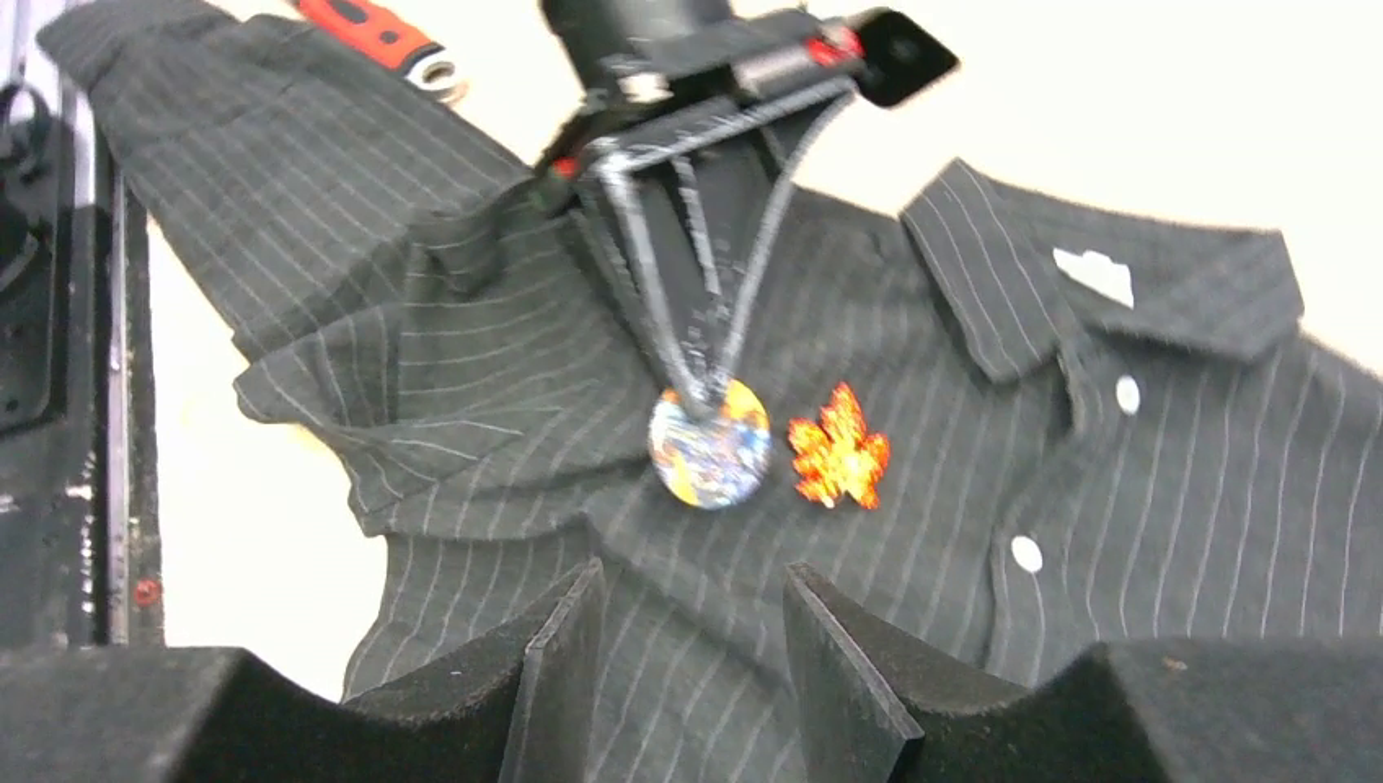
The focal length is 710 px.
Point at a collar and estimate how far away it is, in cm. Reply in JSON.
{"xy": [1109, 278], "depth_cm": 31.4}
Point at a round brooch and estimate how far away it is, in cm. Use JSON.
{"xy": [710, 442], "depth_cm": 23.7}
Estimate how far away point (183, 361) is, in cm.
32.5
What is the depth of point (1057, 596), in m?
0.251
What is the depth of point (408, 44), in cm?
39.4
